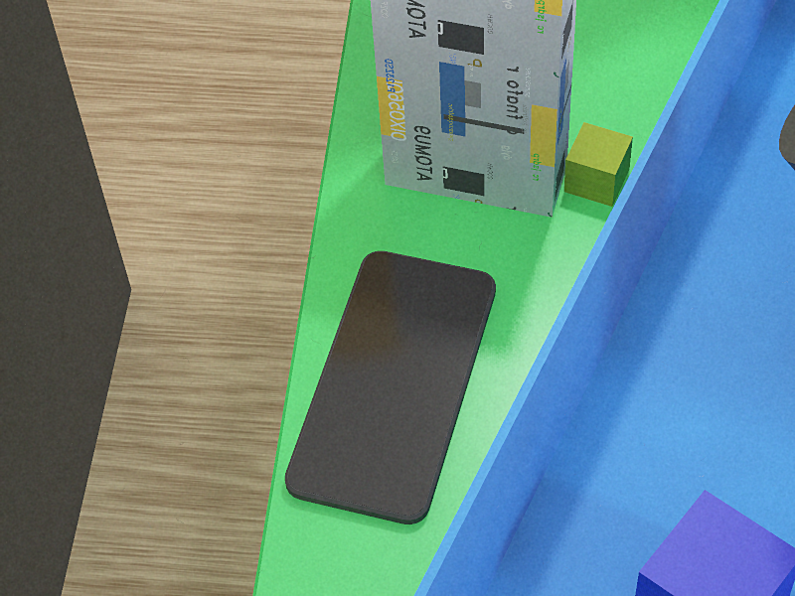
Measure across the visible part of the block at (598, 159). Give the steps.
Physical size ≈ 4.0 cm
Opposite edges: (587, 198), (608, 129)
Size in the image = √((608 − 587)² + (198 − 129)²) = 72 px
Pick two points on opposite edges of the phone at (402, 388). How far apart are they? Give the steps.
Physical size ≈ 7.7 cm
Opposite edges: (324, 365), (460, 406)
Size in the image = √((460 − 324)² + (406 − 365)²) = 142 px
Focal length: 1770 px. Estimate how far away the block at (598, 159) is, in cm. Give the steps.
Distance = focal length × physical size ÷ size in the image = 1770 × 4.0 ÷ 72 = 98.3 cm
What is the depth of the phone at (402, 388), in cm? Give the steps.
Distance = focal length × physical size ÷ size in the image = 1770 × 7.7 ÷ 142 = 96.0 cm
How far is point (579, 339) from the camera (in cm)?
86.4
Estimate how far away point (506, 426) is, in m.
0.785
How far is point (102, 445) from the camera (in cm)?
190.1
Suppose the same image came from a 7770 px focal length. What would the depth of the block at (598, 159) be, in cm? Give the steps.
Distance = focal length × physical size ÷ size in the image = 7770 × 4.0 ÷ 72 = 431.7 cm
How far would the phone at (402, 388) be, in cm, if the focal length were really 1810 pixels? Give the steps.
Distance = focal length × physical size ÷ size in the image = 1810 × 7.7 ÷ 142 = 98.1 cm
